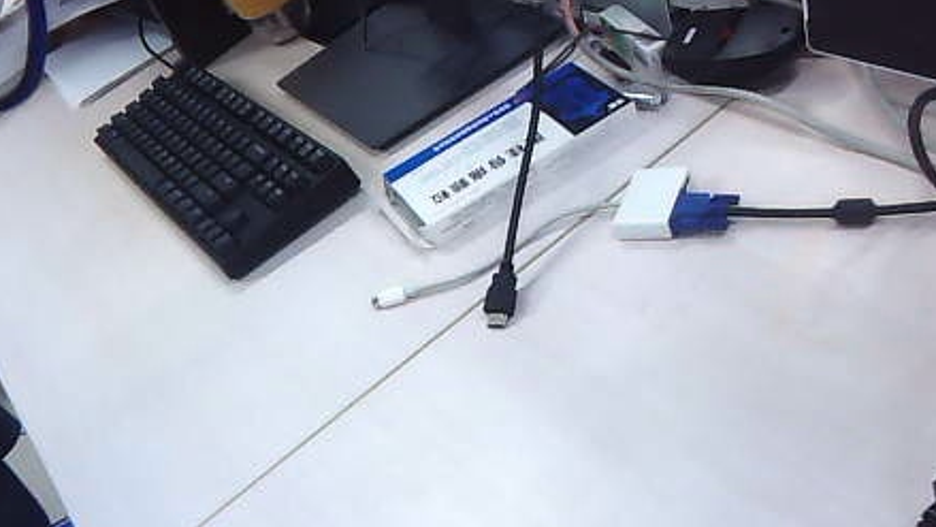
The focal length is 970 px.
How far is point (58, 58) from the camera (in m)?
1.29
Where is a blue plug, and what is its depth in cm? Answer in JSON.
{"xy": [698, 212], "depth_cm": 63.7}
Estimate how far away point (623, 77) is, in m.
0.78
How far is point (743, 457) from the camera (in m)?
0.51
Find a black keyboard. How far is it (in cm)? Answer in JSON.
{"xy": [227, 158], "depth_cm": 87.4}
